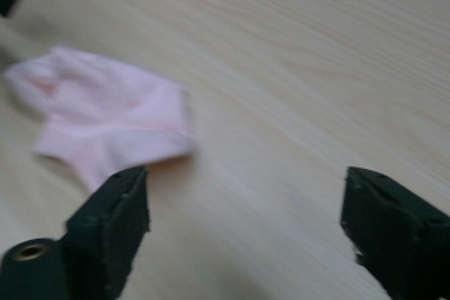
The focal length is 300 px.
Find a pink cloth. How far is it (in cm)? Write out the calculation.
Pixel: (112, 108)
Edges: (42, 131), (171, 81)
Apparent size = sqrt((171 - 42)^2 + (131 - 81)^2) = 138 px
Actual size ≈ 8.8 cm
Depth = focal length * actual size / apparent size = 300 * 8.8 / 138 = 19.1 cm
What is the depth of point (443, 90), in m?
0.214
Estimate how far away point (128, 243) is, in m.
0.079
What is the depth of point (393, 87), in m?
0.214
